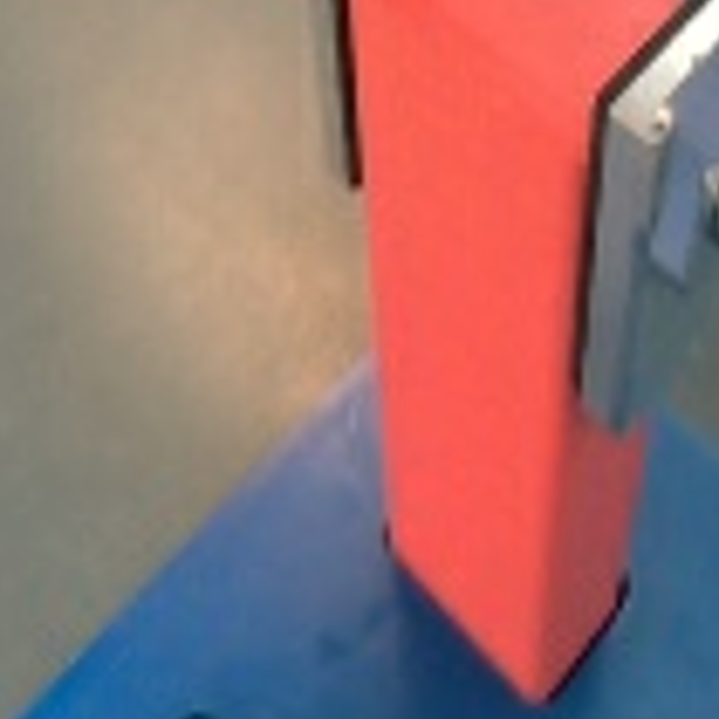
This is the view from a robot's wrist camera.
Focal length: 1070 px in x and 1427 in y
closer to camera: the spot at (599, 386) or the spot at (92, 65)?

spot at (599, 386)

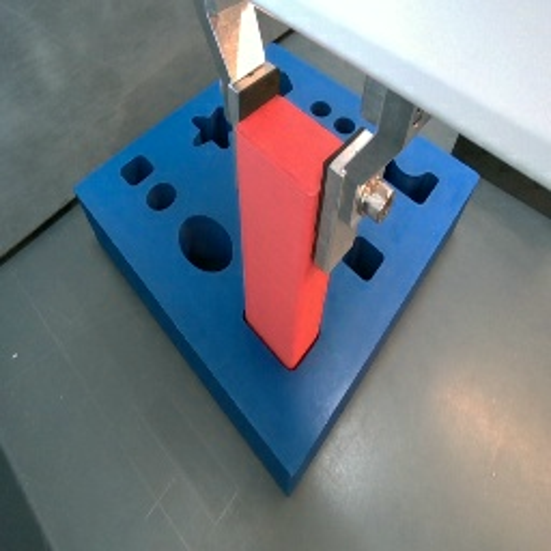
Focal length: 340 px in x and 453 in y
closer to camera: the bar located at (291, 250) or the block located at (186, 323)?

bar

